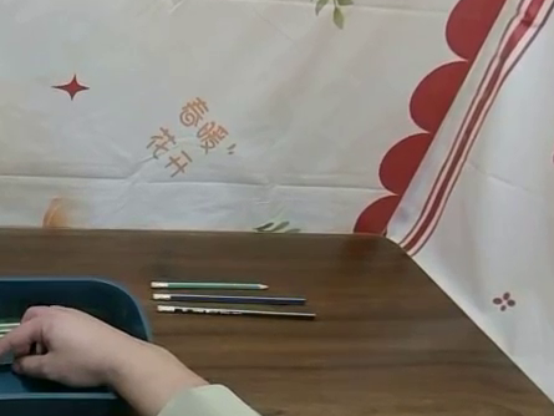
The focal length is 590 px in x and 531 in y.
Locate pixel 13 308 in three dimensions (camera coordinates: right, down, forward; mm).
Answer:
(-264, 118, 573)

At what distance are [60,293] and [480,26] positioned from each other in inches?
24.12

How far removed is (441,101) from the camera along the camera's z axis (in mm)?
884

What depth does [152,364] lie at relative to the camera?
47.5 centimetres

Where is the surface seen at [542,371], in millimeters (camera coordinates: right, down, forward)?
(272, 198, 786)

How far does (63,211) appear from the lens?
2.515ft

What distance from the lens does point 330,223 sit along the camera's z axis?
0.93 meters

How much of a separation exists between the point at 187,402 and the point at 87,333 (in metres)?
0.11

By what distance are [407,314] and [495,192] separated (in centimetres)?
19.6

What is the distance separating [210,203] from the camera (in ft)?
2.77

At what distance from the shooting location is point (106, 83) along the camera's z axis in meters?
0.69

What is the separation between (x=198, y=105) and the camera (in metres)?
0.76

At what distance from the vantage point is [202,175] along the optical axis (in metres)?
0.82

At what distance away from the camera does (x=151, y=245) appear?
0.80 m

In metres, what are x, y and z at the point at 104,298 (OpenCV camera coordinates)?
(-0.165, 0.102, 0.576)
